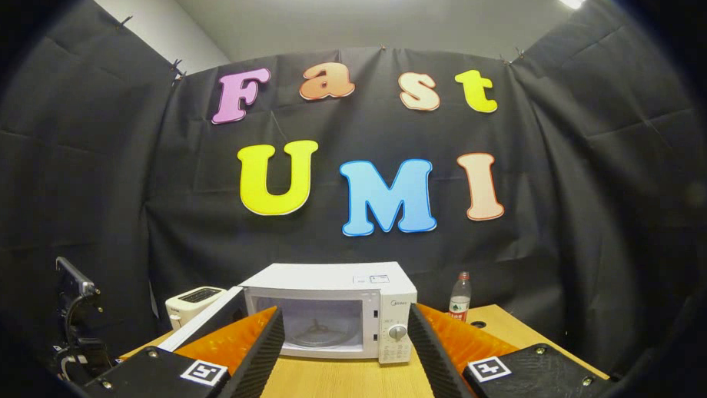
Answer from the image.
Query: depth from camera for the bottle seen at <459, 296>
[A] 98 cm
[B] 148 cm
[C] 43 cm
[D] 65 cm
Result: [D] 65 cm
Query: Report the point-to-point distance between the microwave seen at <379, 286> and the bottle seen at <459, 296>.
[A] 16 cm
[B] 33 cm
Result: [B] 33 cm
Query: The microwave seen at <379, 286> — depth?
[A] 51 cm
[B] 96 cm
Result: [A] 51 cm
